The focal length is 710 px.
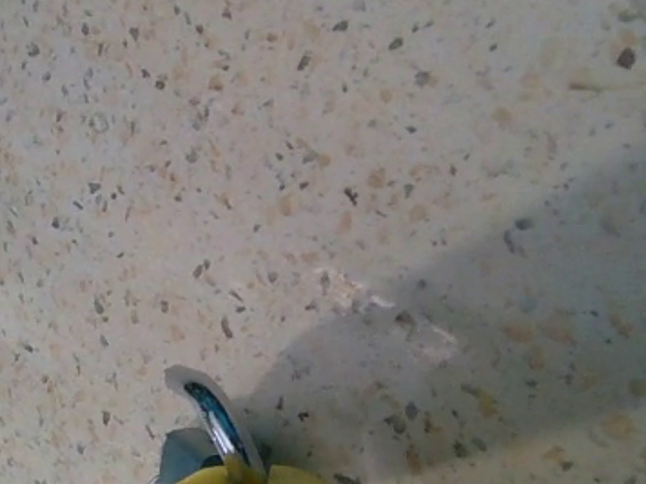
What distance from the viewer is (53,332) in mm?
163

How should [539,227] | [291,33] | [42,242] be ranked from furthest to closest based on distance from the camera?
[42,242] > [291,33] > [539,227]

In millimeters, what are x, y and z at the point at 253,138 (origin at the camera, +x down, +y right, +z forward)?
(-17, -12, 119)

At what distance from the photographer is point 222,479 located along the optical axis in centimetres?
8.7

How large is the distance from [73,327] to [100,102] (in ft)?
0.169

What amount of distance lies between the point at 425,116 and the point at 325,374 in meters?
0.043

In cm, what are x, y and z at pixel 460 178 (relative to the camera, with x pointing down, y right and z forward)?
(-0.8, 1.8, 9.7)

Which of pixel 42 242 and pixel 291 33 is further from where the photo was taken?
pixel 42 242

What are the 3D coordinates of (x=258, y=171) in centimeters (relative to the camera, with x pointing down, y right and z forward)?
(-1.2, -1.1, 11.9)

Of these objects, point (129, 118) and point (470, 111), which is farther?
point (129, 118)

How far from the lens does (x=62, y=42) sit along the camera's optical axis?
0.491 feet

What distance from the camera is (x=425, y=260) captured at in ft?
0.333

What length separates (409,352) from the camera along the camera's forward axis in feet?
0.343

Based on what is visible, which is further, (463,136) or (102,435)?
(102,435)

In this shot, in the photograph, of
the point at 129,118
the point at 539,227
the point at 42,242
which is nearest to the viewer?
the point at 539,227

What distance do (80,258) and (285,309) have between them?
2.34 inches

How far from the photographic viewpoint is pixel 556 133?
89 millimetres

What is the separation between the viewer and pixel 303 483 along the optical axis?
8.6cm

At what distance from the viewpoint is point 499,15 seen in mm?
92

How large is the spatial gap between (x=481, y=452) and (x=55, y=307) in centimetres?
10.5

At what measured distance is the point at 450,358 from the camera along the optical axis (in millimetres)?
101

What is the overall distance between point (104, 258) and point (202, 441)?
0.154ft
